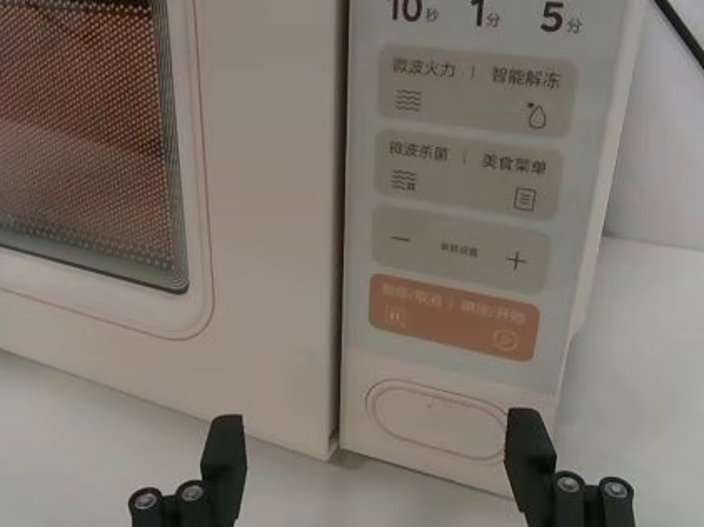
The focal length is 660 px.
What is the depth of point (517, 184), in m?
0.20
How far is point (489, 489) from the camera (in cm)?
25.3
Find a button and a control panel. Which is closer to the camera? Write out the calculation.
Button: pixel (432, 416), depth ~ 24.7 cm
Control panel: pixel (471, 144), depth ~ 20.1 cm
Comparison: 20.1 < 24.7
Closer: control panel
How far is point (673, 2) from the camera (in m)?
0.42
